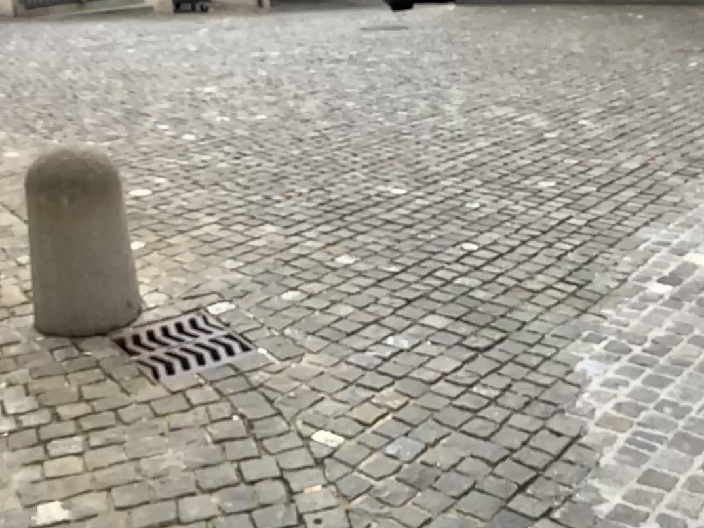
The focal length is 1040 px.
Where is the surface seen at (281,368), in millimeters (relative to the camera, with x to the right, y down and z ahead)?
(-234, 350, 3543)

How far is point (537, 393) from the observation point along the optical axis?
336cm

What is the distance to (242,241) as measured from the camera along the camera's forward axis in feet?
15.8

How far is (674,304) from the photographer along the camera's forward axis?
13.6ft

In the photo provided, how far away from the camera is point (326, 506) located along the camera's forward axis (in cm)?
275

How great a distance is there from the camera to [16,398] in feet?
11.2

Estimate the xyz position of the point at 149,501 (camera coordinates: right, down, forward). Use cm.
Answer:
(-53, 62, 280)

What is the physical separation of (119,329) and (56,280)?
11.5 inches

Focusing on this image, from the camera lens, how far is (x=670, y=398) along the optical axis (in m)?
3.33

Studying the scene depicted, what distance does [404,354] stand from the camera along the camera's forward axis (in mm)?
3647

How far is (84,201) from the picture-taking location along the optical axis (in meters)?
3.84

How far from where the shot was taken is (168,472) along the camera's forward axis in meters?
2.94

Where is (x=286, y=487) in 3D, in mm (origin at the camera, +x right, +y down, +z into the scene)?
(-173, 594, 2844)
